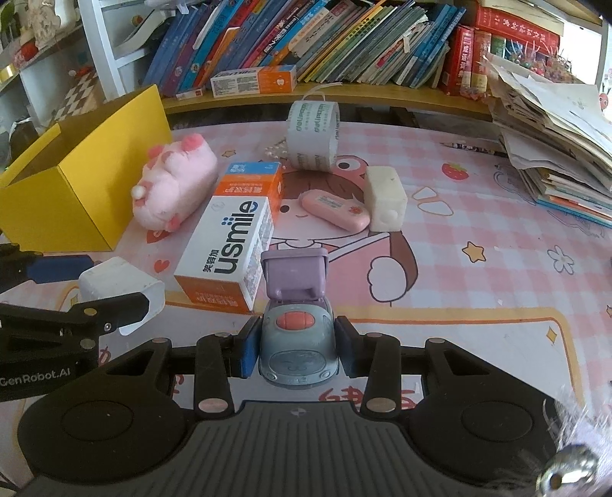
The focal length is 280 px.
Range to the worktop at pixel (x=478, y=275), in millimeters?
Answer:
218 millimeters.
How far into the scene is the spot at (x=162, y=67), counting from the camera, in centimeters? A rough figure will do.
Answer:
45 centimeters.
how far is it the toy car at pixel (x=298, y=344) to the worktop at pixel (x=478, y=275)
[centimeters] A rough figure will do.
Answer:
19 centimeters.
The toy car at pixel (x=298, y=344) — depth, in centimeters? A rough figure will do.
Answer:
11 centimeters.
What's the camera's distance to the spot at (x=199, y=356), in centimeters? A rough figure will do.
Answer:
8 centimeters.
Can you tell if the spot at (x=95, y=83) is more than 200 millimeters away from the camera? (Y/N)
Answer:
Y.
